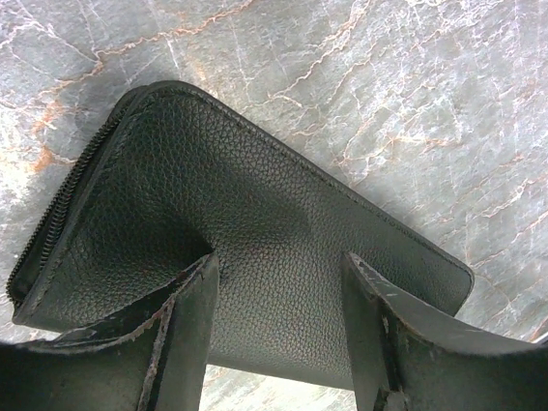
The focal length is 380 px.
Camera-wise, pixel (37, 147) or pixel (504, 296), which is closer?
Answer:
pixel (37, 147)
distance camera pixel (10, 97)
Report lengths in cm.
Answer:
12.6 centimetres
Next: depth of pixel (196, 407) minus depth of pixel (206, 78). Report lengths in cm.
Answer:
-3.4 centimetres
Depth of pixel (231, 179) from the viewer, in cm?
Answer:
15.0 centimetres
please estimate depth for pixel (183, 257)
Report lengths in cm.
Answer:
15.1 centimetres
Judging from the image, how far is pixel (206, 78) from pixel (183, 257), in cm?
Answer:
7.1 centimetres
